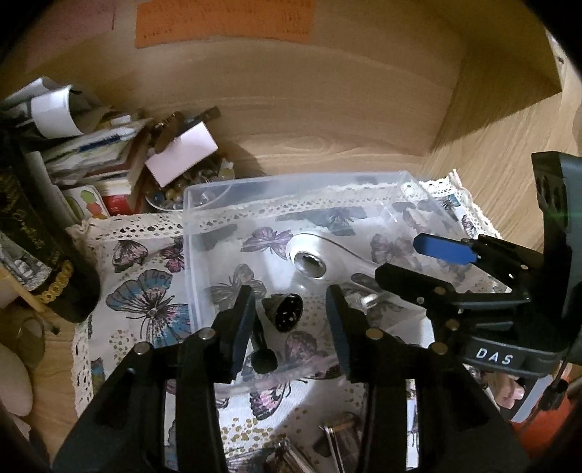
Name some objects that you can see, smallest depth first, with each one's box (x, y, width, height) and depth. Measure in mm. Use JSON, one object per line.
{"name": "black plastic spoon", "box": [251, 316, 27, 58], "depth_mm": 142}
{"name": "book", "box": [92, 176, 44, 21], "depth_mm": 152}
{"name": "book", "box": [101, 174, 46, 41], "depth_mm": 176}
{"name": "butterfly print tablecloth", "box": [72, 173, 427, 299], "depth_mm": 184}
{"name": "pink paper note", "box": [146, 122, 72, 65], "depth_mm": 191}
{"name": "clear plastic container", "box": [183, 171, 290, 226], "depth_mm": 242}

